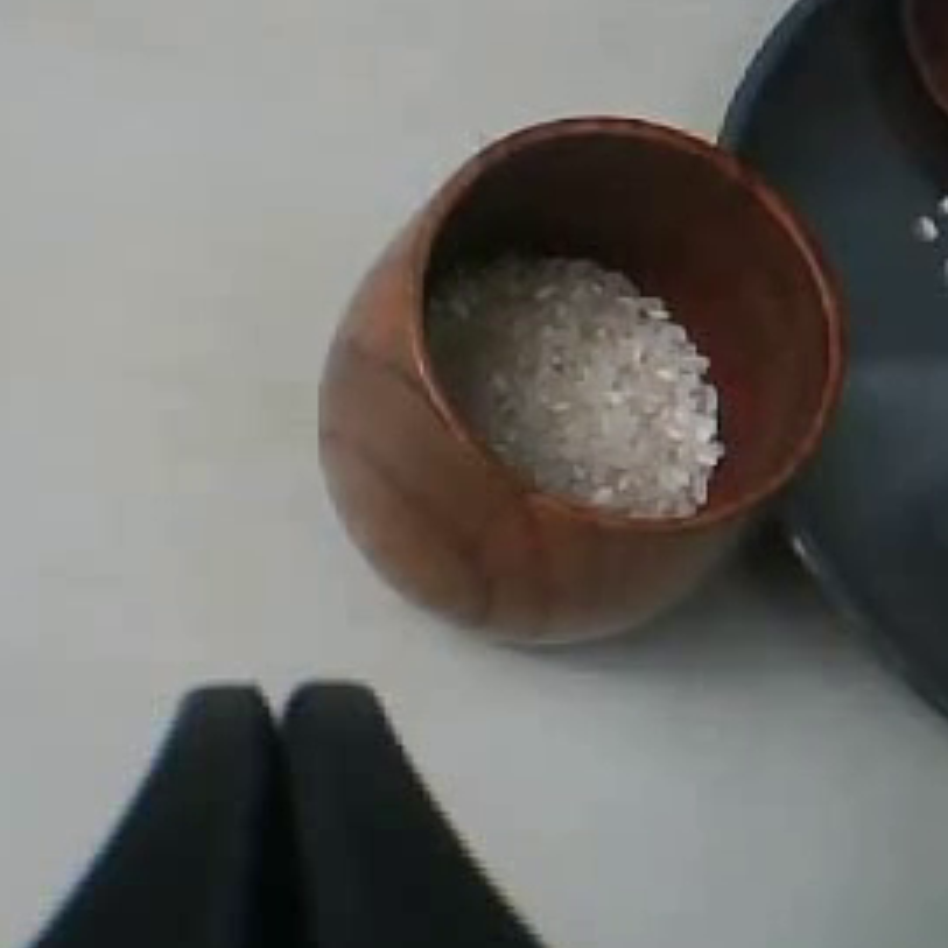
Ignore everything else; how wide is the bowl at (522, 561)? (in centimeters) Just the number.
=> 8.7
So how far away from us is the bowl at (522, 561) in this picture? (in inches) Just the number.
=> 9.9
